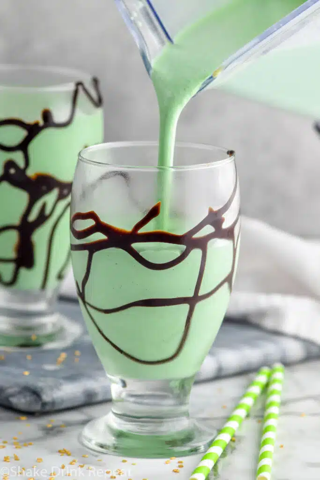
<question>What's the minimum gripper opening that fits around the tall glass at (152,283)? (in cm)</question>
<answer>7.5</answer>
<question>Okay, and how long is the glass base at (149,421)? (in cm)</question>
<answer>6.0</answer>
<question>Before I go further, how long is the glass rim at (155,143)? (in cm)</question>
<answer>7.7</answer>
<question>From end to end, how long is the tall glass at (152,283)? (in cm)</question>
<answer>15.0</answer>
